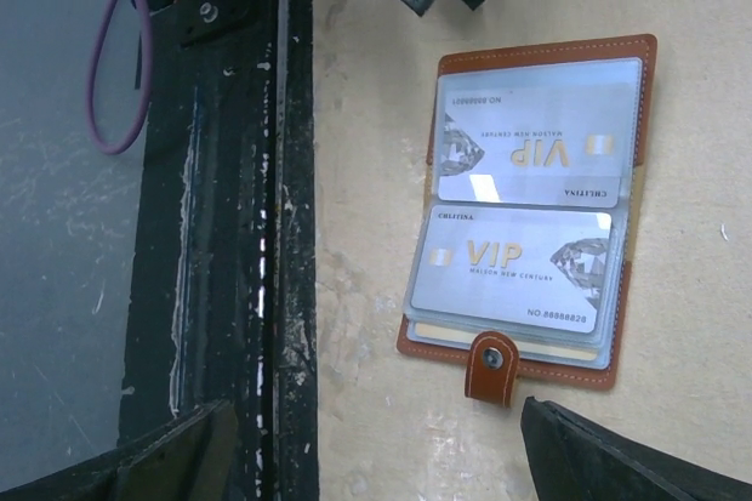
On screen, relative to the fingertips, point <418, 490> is lower.
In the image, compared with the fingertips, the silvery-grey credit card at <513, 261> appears higher.
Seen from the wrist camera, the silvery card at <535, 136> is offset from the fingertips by 75 millimeters right.
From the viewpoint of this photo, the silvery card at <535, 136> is 248 millimeters away.
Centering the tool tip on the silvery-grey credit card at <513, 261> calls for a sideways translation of 63 millimeters right.
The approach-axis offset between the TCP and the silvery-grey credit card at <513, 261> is 107 millimeters.
